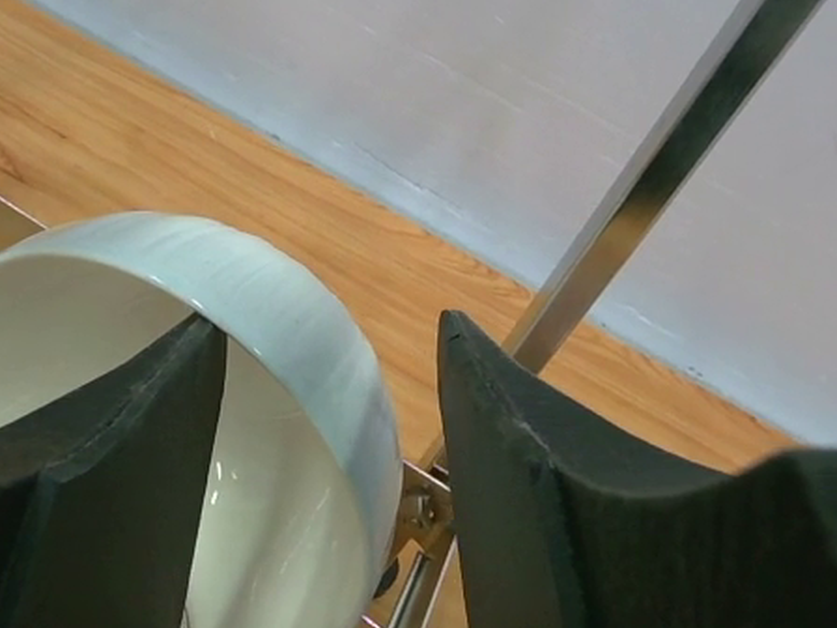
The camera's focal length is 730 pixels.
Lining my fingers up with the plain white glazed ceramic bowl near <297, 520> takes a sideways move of 1.0 centimeters to the left.
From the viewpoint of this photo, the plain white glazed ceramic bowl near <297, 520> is 18.4 centimeters away.
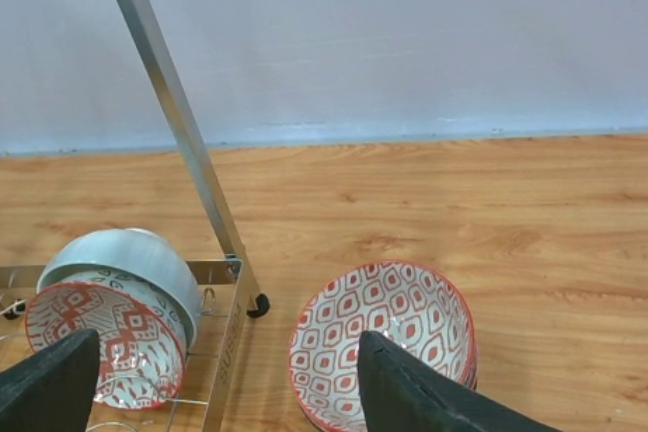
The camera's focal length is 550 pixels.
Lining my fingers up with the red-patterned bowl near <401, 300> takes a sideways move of 11.0 centimeters to the right.
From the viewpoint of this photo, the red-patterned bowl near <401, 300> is 37.3 centimeters away.
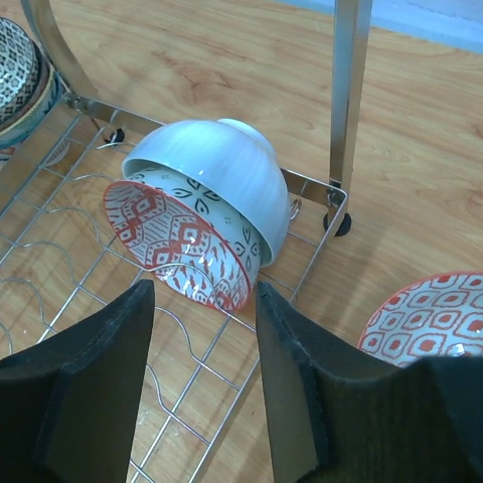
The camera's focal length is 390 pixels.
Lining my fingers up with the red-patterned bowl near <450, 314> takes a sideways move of 14.9 centimeters to the right.
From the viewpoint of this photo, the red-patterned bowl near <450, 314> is 24.0 centimeters away.
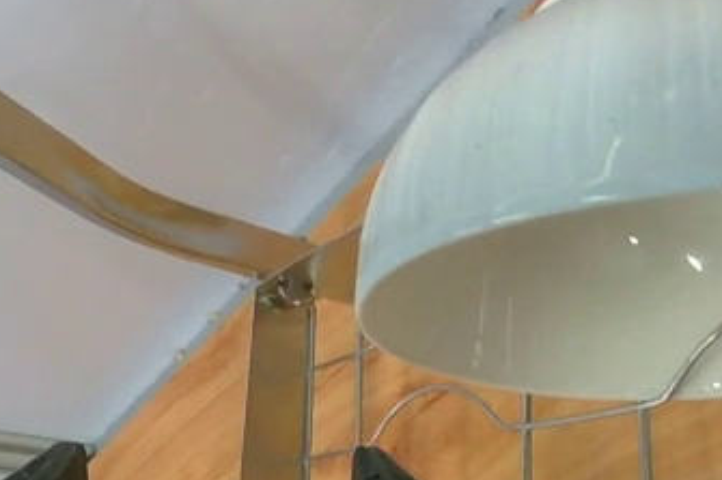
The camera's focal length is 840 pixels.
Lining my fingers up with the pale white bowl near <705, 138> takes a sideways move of 6.6 centimeters to the right.
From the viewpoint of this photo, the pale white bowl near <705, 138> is 11.0 centimeters away.
